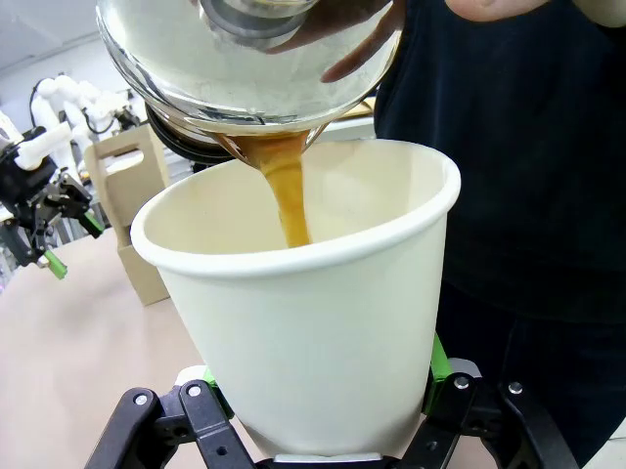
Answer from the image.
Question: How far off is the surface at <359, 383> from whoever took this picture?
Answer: Maybe 7.4 cm.

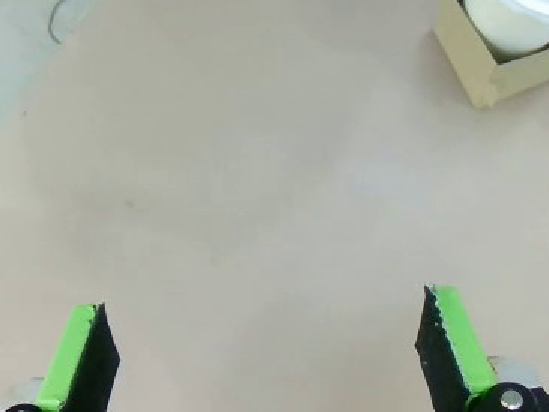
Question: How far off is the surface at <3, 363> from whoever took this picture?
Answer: Maybe 48.2 cm.

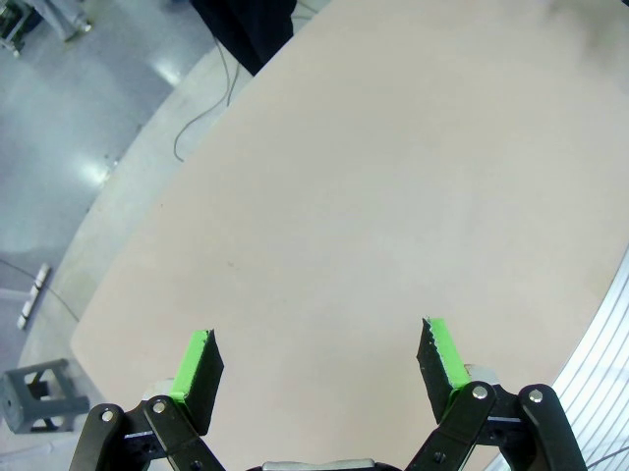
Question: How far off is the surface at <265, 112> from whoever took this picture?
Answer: Maybe 51.2 cm.

